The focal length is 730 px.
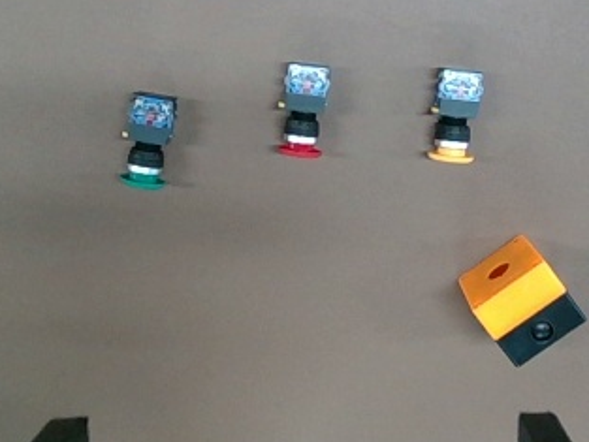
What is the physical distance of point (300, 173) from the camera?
0.64m

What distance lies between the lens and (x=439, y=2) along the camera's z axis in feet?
1.93

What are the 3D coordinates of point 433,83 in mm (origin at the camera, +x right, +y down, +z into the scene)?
(119, -117, 608)

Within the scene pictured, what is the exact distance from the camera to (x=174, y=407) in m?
0.71

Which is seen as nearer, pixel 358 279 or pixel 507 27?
pixel 507 27

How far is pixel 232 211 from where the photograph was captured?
65.1cm

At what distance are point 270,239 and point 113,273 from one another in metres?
0.14

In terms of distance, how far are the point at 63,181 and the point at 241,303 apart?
0.19 metres

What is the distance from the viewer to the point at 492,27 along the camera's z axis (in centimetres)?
59.2

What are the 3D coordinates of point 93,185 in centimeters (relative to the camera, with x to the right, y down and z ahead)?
(-17.5, -3.2, 65.1)

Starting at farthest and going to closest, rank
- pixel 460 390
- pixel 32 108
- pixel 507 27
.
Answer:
pixel 460 390
pixel 32 108
pixel 507 27

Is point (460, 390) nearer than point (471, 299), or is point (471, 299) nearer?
point (471, 299)

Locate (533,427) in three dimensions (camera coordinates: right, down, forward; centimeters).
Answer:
(5.2, 4.5, 15.8)

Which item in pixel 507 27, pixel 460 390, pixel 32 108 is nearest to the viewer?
pixel 507 27

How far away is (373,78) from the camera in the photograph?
24.02 inches

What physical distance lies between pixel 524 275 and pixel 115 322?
366mm

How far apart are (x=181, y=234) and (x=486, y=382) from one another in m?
0.32

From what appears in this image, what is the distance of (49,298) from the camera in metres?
0.68

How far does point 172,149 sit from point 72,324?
0.624 feet

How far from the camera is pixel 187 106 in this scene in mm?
626

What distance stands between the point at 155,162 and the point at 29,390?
26.1 centimetres

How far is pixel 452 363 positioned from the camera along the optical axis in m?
0.68

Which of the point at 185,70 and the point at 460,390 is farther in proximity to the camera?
the point at 460,390
